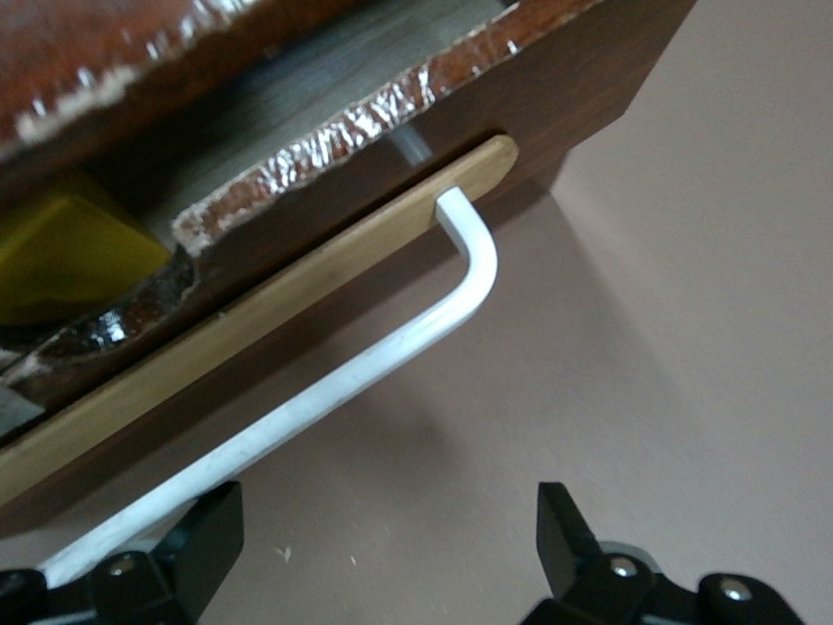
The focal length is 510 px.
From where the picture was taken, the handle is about 0.15 m away.
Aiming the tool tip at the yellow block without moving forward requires 0.06 m to the left and 0.08 m up.
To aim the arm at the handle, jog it 0.02 m to the right and 0.09 m up.
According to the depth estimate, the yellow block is 0.11 m from the camera.
